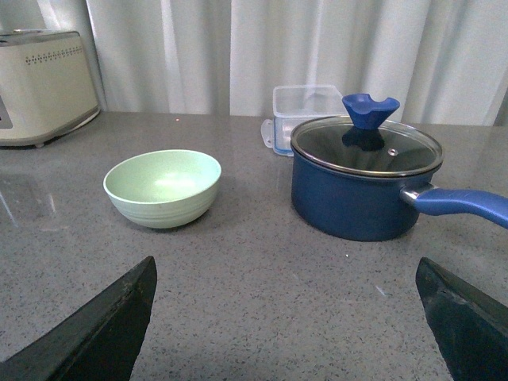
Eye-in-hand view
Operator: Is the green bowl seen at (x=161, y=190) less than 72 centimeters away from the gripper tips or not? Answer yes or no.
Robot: yes
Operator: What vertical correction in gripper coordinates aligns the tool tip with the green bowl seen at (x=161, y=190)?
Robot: 13.7 centimeters down
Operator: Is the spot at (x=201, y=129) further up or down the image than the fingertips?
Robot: up
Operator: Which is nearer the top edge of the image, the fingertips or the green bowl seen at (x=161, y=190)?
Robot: the green bowl seen at (x=161, y=190)
